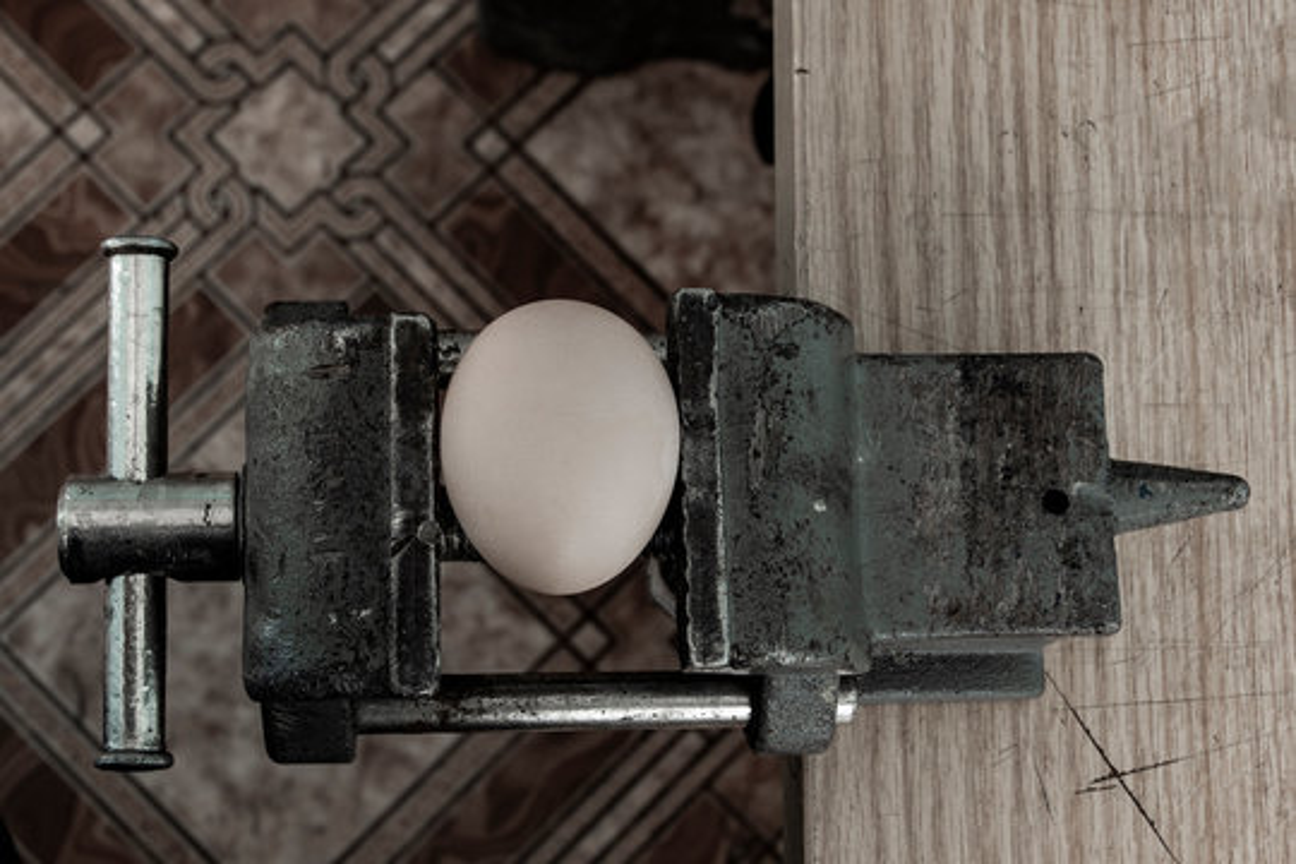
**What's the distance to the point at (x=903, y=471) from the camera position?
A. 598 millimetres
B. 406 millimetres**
B.

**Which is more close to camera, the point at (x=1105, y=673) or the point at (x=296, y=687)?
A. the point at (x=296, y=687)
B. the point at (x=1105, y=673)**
A.

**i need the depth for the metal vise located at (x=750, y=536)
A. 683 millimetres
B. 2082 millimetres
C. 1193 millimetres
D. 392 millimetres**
D.

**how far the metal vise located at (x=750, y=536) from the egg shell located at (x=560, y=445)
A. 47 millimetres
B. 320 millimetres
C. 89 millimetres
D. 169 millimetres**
A.

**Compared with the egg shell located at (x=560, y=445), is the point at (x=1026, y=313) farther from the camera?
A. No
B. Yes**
B.

